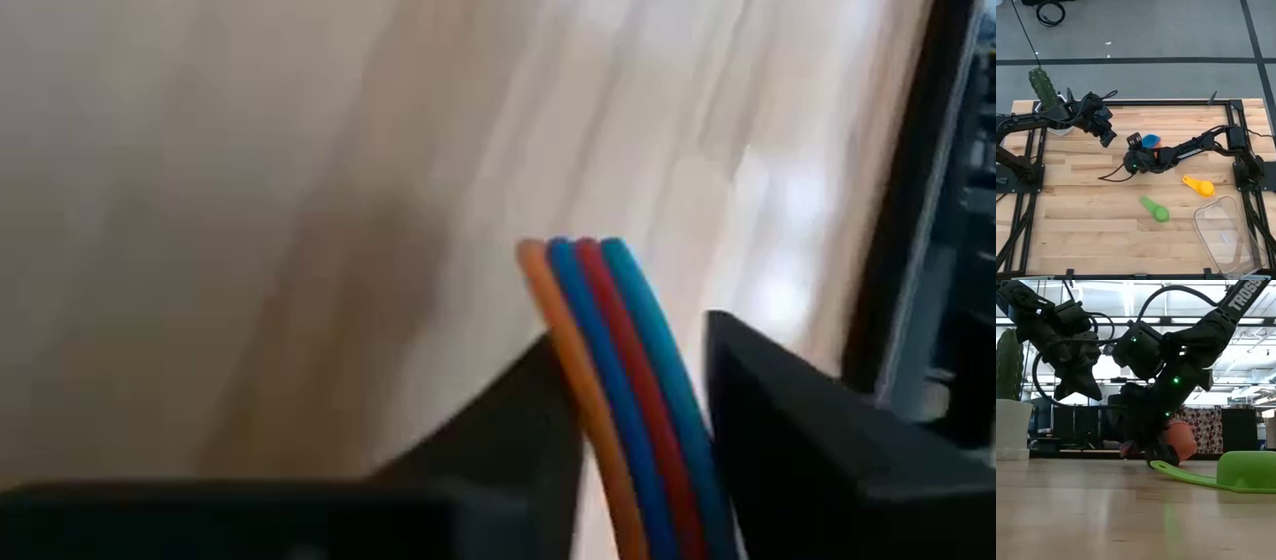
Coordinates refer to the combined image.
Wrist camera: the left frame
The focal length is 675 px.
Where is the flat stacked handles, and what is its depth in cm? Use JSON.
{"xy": [615, 387], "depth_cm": 8.2}
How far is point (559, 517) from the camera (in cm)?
7.0
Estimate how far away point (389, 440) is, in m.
0.096
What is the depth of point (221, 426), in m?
0.076
